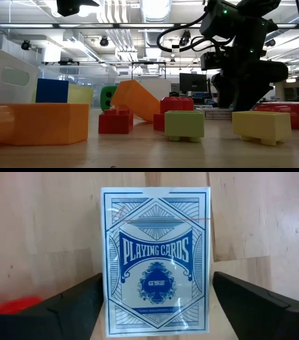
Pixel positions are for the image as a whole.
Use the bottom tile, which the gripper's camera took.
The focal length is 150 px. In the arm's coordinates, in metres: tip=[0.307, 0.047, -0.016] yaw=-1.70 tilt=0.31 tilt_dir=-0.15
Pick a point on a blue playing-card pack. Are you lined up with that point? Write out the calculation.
Blue playing-card pack: pixel (156, 261)
Spot straight below the gripper: (163, 281)
Offset right in the picture ≈ -0.007 m
Offset up in the picture ≈ 0.016 m
Picture right, in the arm's axes = (cos(yaw), sin(yaw)) = (cos(-1.70), sin(-1.70)) = (-0.129, -0.992)
Picture up, in the arm's axes = (-sin(yaw), cos(yaw)) = (0.992, -0.129)
Move = offset right × picture right + offset up × picture up = -0.007 × (-0.129, -0.992) + 0.016 × (0.992, -0.129) = (0.017, 0.005) m
Goal = tip + move = (0.307, 0.047) + (0.017, 0.005) = (0.324, 0.052) m
Length of the move = √(0.017² + 0.005²) = 0.018 m
Lined up (within 0.02 m)? 0.018 < 0.02, so yes
